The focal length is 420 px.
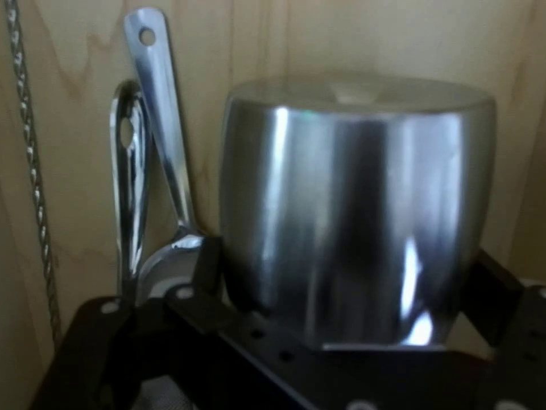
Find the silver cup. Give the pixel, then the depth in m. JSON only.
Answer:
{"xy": [357, 216], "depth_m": 0.112}

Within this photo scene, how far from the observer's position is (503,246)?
0.199 meters

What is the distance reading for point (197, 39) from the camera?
16.9 cm

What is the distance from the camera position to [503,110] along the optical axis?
7.00 inches

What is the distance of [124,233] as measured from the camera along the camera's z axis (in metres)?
0.181

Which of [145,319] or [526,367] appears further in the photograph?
[145,319]

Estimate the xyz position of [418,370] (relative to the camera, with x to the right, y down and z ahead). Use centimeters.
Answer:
(3.1, 3.5, 9.0)

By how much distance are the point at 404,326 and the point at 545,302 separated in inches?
1.44

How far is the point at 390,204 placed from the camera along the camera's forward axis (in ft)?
0.364

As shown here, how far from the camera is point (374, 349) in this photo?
97 mm

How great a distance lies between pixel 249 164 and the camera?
12.1 cm

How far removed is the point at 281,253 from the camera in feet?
0.395

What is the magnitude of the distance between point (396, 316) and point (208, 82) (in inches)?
4.63

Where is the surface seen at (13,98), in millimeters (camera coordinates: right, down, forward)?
(-114, -47, 178)

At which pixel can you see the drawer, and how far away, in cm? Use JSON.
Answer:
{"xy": [78, 171], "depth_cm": 19.1}

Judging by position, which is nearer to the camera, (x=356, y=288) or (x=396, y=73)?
(x=356, y=288)

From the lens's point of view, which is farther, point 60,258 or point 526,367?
point 60,258

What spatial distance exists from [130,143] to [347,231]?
0.361 ft

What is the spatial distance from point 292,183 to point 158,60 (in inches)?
3.68
